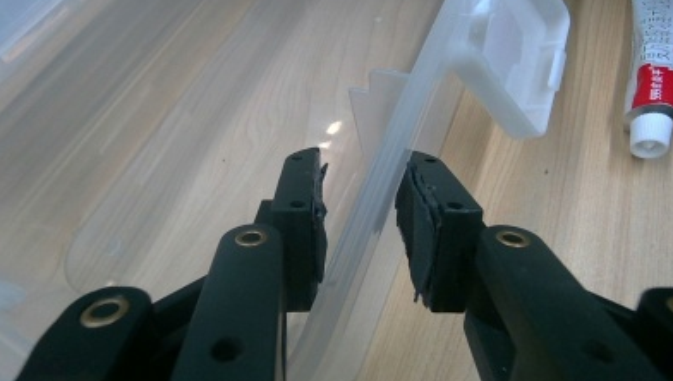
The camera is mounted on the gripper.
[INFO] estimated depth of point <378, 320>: 163 millimeters
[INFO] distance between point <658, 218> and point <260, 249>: 182 millimeters
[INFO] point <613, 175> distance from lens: 177 millimeters
